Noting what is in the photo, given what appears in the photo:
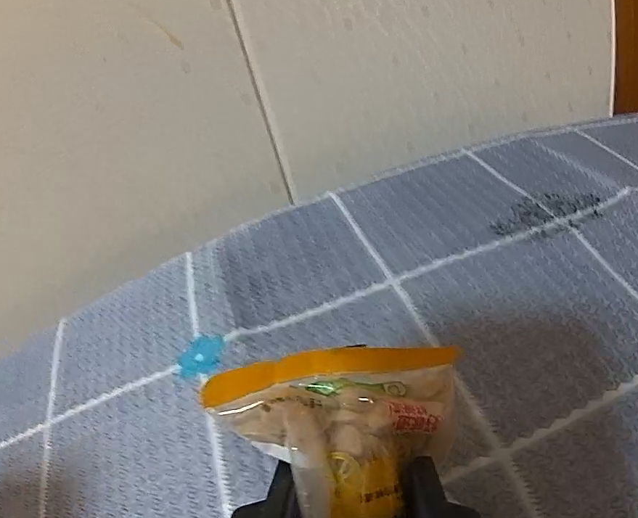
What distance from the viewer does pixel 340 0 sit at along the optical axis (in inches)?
10.95

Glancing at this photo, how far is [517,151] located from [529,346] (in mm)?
182

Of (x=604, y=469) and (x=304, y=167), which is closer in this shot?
(x=604, y=469)

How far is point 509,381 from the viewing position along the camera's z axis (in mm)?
161

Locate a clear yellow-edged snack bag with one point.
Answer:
(350,426)

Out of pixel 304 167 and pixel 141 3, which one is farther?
pixel 304 167

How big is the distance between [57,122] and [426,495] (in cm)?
30.7

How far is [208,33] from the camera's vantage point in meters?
0.266

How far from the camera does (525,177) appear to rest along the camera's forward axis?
27.0 centimetres

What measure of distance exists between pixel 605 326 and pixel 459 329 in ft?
0.226

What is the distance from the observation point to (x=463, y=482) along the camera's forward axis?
5.26 inches

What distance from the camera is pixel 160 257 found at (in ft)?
1.110

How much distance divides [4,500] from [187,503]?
0.410ft

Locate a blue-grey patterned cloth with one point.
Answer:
(611, 426)

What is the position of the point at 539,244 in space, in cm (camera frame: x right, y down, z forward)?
(11.6, -1.2, 21.7)

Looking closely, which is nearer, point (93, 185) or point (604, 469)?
point (604, 469)

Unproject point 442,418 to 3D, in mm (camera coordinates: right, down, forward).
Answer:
(32, 40, 106)

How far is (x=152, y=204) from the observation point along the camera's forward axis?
12.42 inches

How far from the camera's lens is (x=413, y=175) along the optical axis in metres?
0.302
